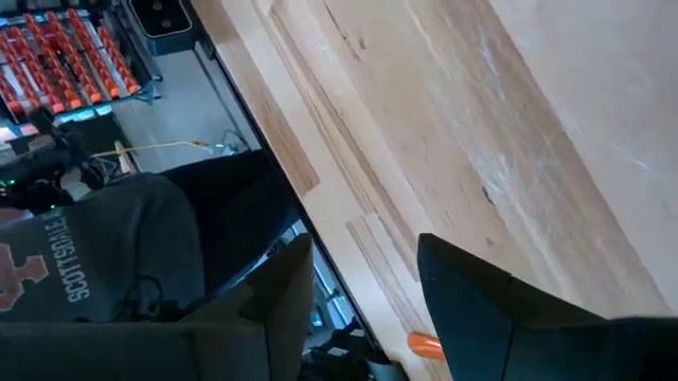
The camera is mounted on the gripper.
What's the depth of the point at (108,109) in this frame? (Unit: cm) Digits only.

328.0

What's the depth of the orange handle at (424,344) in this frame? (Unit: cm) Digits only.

25.3

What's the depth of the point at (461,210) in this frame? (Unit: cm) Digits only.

17.9

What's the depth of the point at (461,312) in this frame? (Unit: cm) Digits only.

7.7

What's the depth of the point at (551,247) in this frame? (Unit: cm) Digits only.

14.9

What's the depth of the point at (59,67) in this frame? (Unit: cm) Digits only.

299.5

